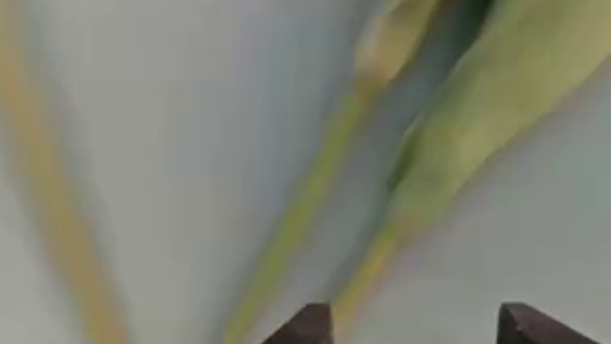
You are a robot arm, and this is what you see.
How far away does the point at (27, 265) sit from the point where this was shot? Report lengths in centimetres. About 13.5 centimetres.
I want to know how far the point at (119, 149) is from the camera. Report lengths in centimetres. About 12.4 centimetres.
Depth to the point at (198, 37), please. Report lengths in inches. About 4.5 inches.
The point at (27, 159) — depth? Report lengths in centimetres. About 12.8 centimetres.
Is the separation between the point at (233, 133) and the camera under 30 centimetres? Yes.
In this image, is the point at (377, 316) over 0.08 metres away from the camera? Yes.
